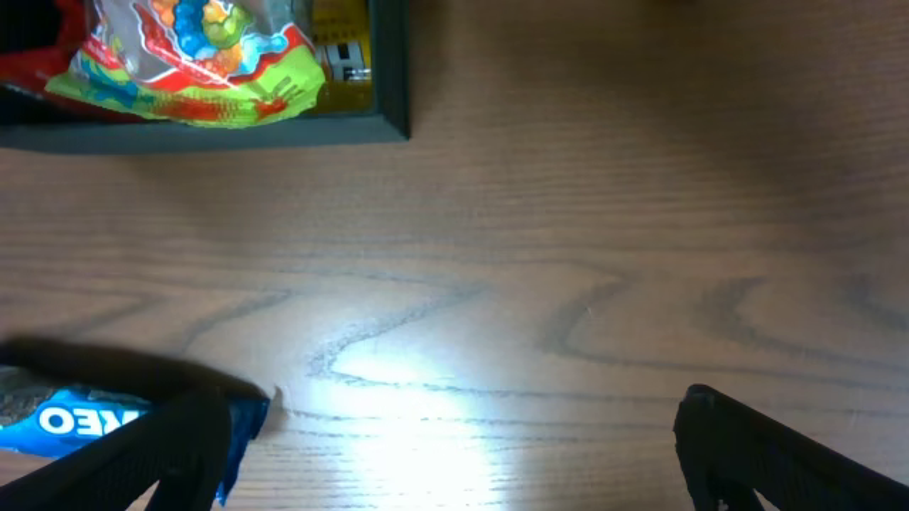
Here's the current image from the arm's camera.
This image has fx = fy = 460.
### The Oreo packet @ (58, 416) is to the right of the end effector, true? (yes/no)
no

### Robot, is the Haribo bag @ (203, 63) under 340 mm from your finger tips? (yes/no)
yes

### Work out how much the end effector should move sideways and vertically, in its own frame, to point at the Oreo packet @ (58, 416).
Shift 21.4 cm to the left and 11.3 cm down.

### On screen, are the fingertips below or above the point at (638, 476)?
In the photo, the fingertips are above the point at (638, 476).

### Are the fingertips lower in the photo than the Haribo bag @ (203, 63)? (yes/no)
Yes.

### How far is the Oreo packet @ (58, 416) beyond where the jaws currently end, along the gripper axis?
11.6 cm from the fingertips.

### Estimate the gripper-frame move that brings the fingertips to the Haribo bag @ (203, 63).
The fingertips will meet the Haribo bag @ (203, 63) after a gripper-frame move of 9.2 cm to the left, 6.5 cm up and 11.0 cm forward.

